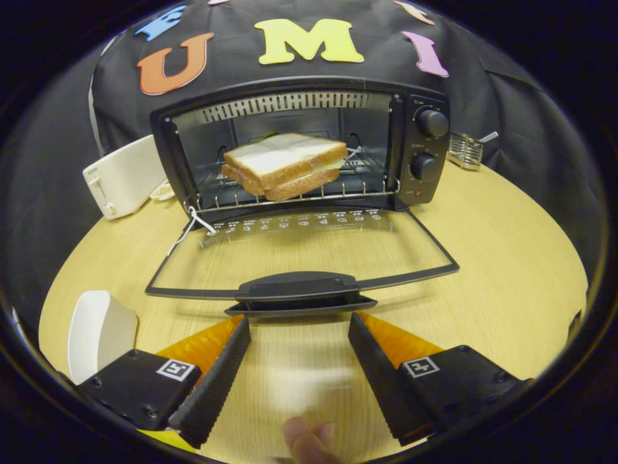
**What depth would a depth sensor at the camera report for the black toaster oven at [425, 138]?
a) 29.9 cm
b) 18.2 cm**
b

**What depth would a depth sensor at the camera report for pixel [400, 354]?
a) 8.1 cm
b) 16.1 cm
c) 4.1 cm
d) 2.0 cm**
a

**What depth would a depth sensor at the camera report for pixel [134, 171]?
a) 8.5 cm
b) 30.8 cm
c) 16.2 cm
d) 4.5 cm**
b

